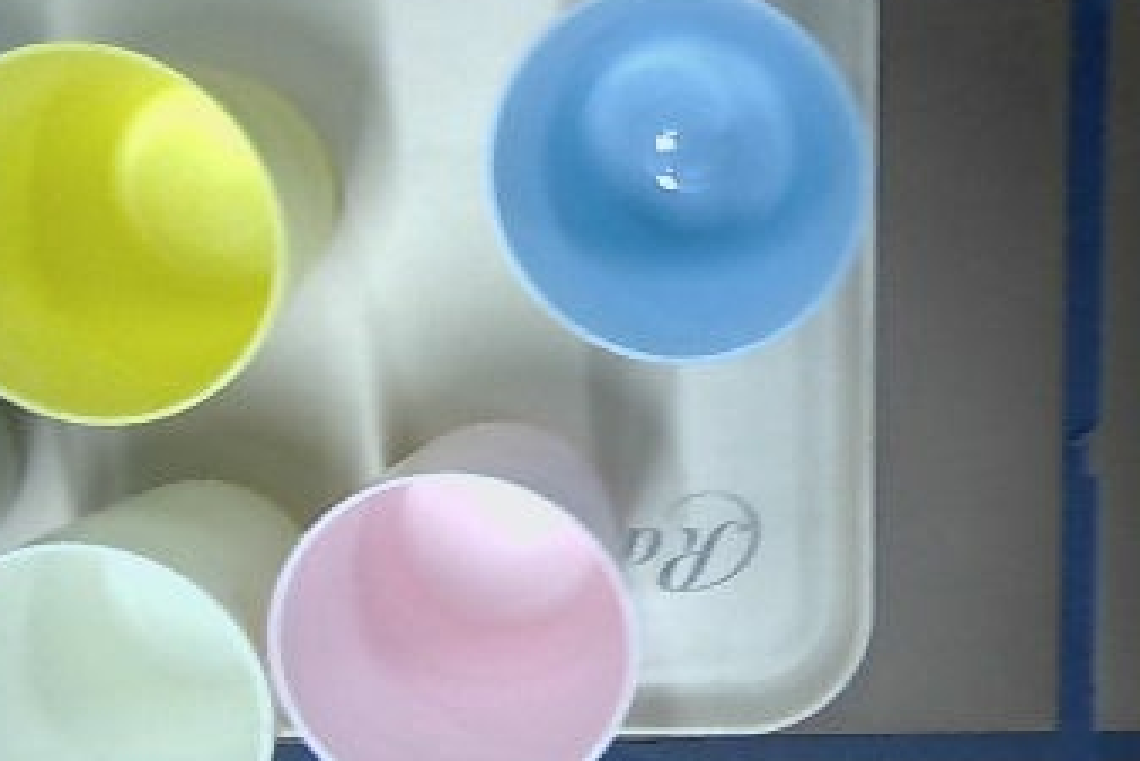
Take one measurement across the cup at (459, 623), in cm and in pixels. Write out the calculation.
Actual size ≈ 7.8 cm
Edges: (273, 663), (624, 589)
Apparent size = sqrt((624 - 273)^2 + (663 - 589)^2) = 359 px
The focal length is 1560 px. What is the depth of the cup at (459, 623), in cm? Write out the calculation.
Distance from the camera = focal length * actual size / apparent size = 1560 * 7.8 / 359 = 33.9 cm
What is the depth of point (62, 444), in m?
0.388
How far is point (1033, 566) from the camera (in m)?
0.414
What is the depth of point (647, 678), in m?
0.411
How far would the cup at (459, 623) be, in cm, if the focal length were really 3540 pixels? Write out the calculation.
Distance from the camera = focal length * actual size / apparent size = 3540 * 7.8 / 359 = 76.9 cm
